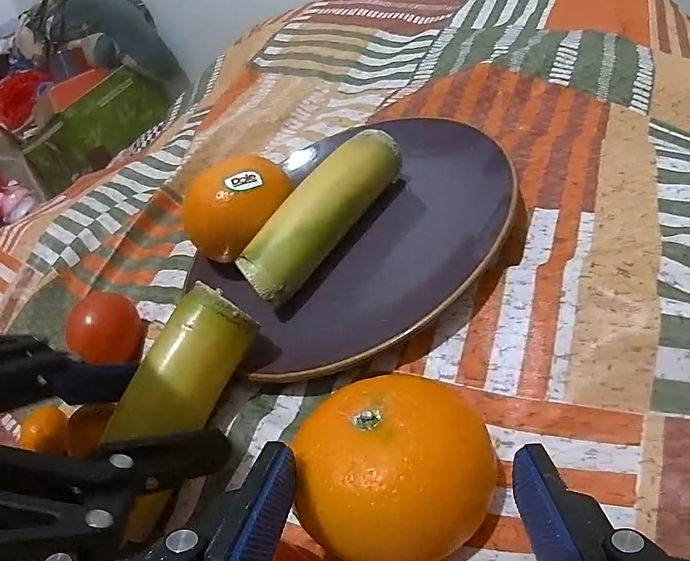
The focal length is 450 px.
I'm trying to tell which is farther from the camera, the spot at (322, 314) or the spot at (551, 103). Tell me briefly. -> the spot at (551, 103)
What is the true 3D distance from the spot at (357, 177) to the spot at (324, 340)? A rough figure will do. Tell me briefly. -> Roughly 9 cm in a straight line.
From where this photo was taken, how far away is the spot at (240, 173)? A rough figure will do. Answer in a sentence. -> The depth is 24 cm.
